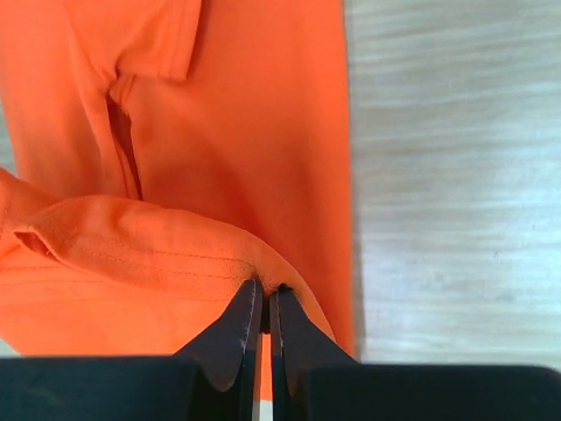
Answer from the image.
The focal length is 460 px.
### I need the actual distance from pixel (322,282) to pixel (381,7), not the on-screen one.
Around 14.3 cm

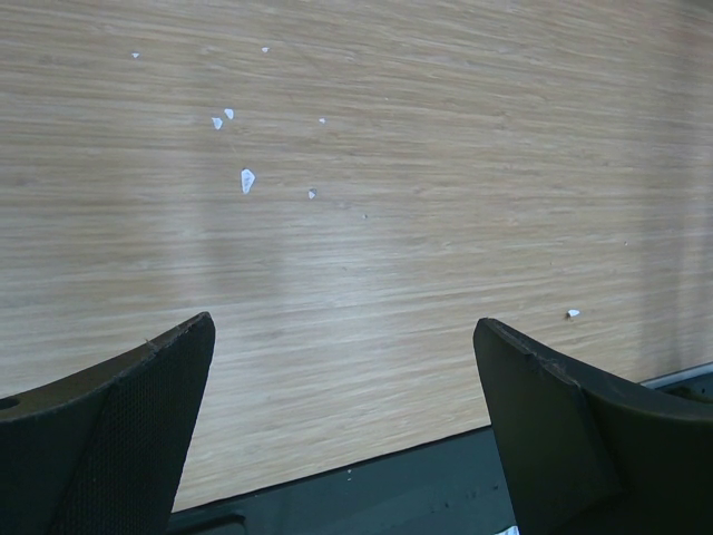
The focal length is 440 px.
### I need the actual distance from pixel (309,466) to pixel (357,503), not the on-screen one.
Around 5.5 cm

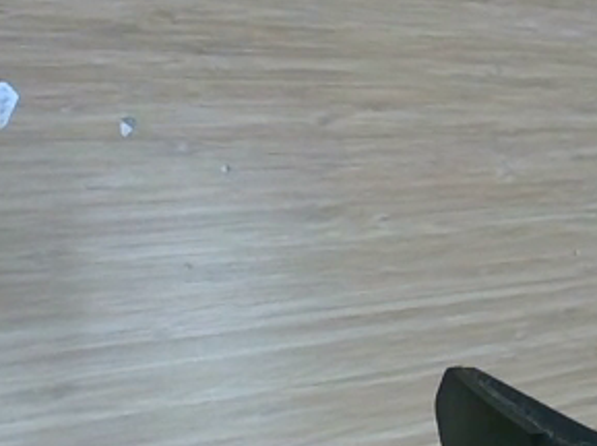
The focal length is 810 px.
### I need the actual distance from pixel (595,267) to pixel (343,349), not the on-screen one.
Around 16.2 cm

